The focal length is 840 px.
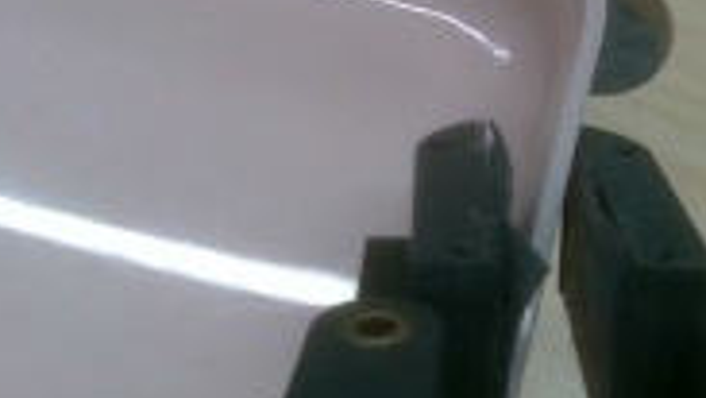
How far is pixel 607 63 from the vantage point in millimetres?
244

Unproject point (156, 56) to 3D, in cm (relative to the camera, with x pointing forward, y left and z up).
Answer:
(16.7, 3.8, 2.8)

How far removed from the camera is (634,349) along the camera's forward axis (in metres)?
0.075

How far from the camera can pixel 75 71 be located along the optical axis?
16.9 cm

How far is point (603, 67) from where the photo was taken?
24.3 cm

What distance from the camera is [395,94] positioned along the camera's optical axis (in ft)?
0.507

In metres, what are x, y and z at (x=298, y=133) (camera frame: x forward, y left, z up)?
(0.157, 0.010, 0.012)

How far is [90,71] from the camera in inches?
6.62

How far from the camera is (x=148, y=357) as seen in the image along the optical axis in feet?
0.456

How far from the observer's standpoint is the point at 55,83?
0.552 ft

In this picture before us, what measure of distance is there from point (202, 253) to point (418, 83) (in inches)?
1.93

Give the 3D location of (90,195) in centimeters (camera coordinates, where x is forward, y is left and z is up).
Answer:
(15.7, 4.7, 0.1)

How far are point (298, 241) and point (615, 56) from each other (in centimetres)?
14.4

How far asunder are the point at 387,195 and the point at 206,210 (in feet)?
0.107

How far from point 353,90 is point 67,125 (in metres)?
0.055

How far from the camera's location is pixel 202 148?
0.523 ft
